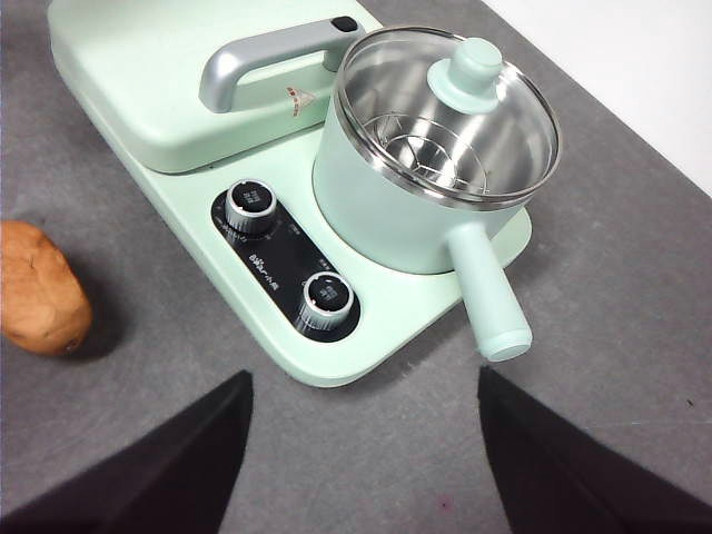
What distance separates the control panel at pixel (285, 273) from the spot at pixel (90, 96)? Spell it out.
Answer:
nineteen centimetres
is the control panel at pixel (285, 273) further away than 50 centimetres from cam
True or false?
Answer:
false
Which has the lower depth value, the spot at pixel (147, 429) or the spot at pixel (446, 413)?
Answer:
the spot at pixel (147, 429)
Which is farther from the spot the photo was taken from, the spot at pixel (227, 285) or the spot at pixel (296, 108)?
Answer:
the spot at pixel (296, 108)
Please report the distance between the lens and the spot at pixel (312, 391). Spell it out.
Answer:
thirty-six centimetres
